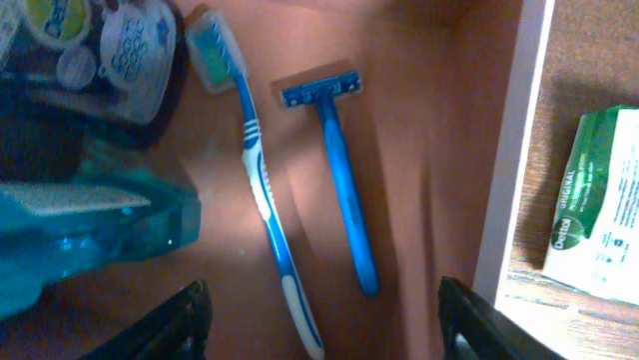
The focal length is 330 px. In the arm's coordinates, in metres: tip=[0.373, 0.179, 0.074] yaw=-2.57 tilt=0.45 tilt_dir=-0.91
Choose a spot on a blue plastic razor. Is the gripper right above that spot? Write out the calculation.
Blue plastic razor: pixel (341, 196)
Spot straight below the gripper: (323, 245)
Error right in the image: about 0.009 m
Error up in the image: about 0.027 m
Image right, in the arm's axes = (cos(yaw), sin(yaw)) = (cos(-2.57), sin(-2.57)) = (-0.841, -0.541)
Image up, in the arm's axes = (-sin(yaw), cos(yaw)) = (0.541, -0.841)
Move = error right * image right + error up * image up = 0.009 * (-0.841, -0.541) + 0.027 * (0.541, -0.841) = (0.007, -0.028) m
Target = tip + move = (0.373, 0.179) + (0.007, -0.028) = (0.380, 0.151) m
Distance to move = sqrt(0.007^2 + (-0.028)^2) = 0.029 m
Lined up (within 0.02 m)? 0.029 >= 0.02, so no
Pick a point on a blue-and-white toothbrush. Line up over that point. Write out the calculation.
Blue-and-white toothbrush: pixel (262, 196)
Spot straight below the gripper: (323, 245)
Error right in the image: about -0.033 m
Error up in the image: about 0.026 m
Image right, in the arm's axes = (cos(yaw), sin(yaw)) = (cos(-2.57), sin(-2.57)) = (-0.841, -0.541)
Image up, in the arm's axes = (-sin(yaw), cos(yaw)) = (0.541, -0.841)
Move = error right * image right + error up * image up = -0.033 * (-0.841, -0.541) + 0.026 * (0.541, -0.841) = (0.042, -0.004) m
Target = tip + move = (0.373, 0.179) + (0.042, -0.004) = (0.415, 0.175) m
Distance to move = sqrt(0.042^2 + (-0.004)^2) = 0.042 m
Lined up to begin with (within 0.02 m)? 0.042 >= 0.02, so no
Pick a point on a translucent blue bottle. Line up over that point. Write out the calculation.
Translucent blue bottle: pixel (91, 236)
Spot straight below the gripper: (323, 245)
Error right in the image: about -0.072 m
Error up in the image: about 0.015 m
Image right, in the arm's axes = (cos(yaw), sin(yaw)) = (cos(-2.57), sin(-2.57)) = (-0.841, -0.541)
Image up, in the arm's axes = (-sin(yaw), cos(yaw)) = (0.541, -0.841)
Move = error right * image right + error up * image up = -0.072 * (-0.841, -0.541) + 0.015 * (0.541, -0.841) = (0.069, 0.026) m
Target = tip + move = (0.373, 0.179) + (0.069, 0.026) = (0.442, 0.205) m
Distance to move = sqrt(0.069^2 + 0.026^2) = 0.074 m
Lined up to begin with (within 0.02 m)? 0.074 >= 0.02, so no
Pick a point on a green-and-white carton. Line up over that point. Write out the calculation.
Green-and-white carton: pixel (599, 215)
Spot straight below the gripper: (323, 245)
Error right in the image: about 0.128 m
Error up in the image: about 0.020 m
Image right, in the arm's axes = (cos(yaw), sin(yaw)) = (cos(-2.57), sin(-2.57)) = (-0.841, -0.541)
Image up, in the arm's axes = (-sin(yaw), cos(yaw)) = (0.541, -0.841)
Move = error right * image right + error up * image up = 0.128 * (-0.841, -0.541) + 0.020 * (0.541, -0.841) = (-0.097, -0.086) m
Target = tip + move = (0.373, 0.179) + (-0.097, -0.086) = (0.276, 0.093) m
Distance to move = sqrt((-0.097)^2 + (-0.086)^2) = 0.130 m
Lined up to begin with (within 0.02 m)? 0.130 >= 0.02, so no
